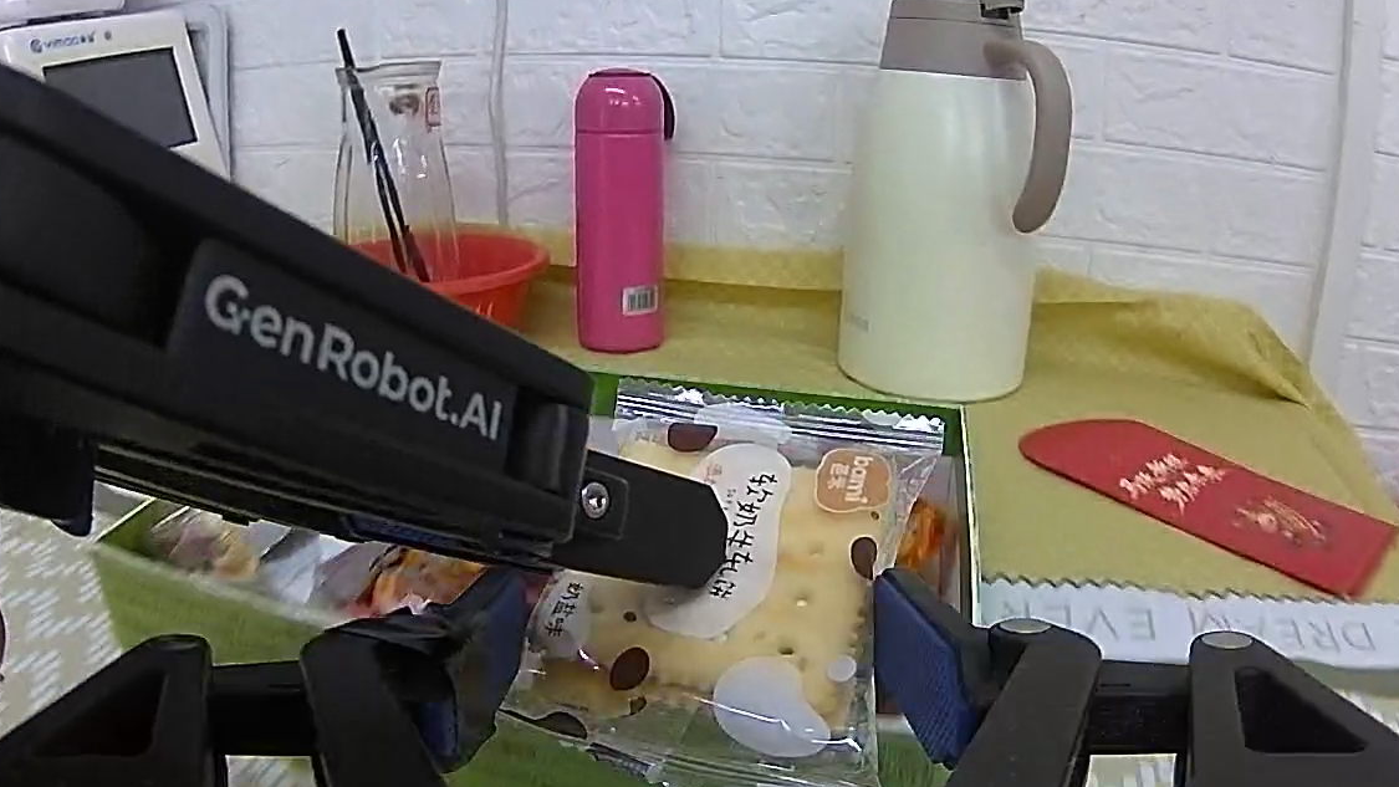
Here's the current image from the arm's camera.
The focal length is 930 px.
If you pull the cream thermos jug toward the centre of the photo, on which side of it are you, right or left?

Left

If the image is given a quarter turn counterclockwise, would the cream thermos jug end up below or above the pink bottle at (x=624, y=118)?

Above

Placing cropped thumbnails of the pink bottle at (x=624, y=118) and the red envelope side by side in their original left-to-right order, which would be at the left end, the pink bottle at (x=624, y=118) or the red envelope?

The pink bottle

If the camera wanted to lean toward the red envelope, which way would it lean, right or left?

Right

